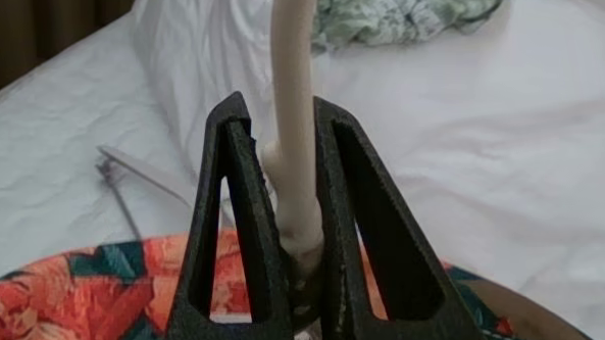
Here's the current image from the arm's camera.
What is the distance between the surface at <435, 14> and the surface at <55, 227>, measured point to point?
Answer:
26.4 inches
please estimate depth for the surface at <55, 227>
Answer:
40.4 inches
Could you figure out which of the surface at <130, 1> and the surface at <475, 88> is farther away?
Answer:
the surface at <130, 1>
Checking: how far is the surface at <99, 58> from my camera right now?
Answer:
51.8 inches
